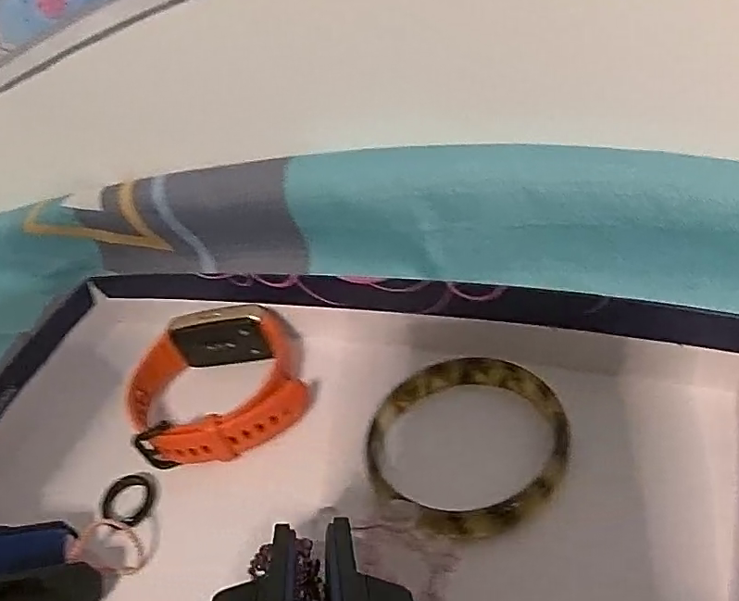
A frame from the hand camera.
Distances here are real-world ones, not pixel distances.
how far apart the spot at pixel (73, 486) and the spot at pixel (381, 130) Answer: 8 inches
I'm wondering how far the spot at pixel (208, 69) is from the spot at pixel (540, 16). Answer: 6 inches
For the log: distance between the spot at pixel (567, 303) and the spot at pixel (99, 262)? Answer: 12 inches
How far is the spot at pixel (99, 262) from where the picture was taken? Answer: 14 inches
Which of the spot at pixel (577, 532) and the spot at pixel (540, 16) is at the greater distance from the camera? Answer: the spot at pixel (540, 16)
What is the depth value of the spot at pixel (567, 303)? Answer: 7 inches
The spot at pixel (381, 130) or the spot at pixel (73, 486), farther from camera? Answer: the spot at pixel (381, 130)
